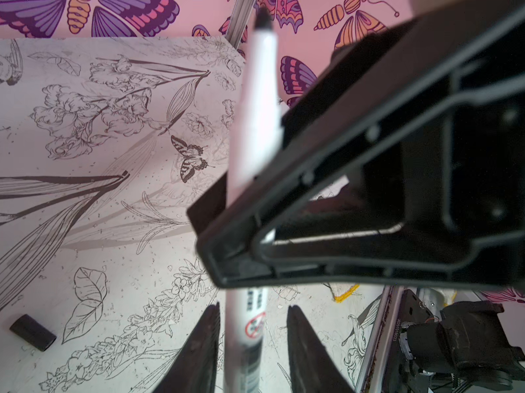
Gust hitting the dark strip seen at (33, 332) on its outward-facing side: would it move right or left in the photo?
right
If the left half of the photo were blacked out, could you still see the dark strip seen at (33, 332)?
no
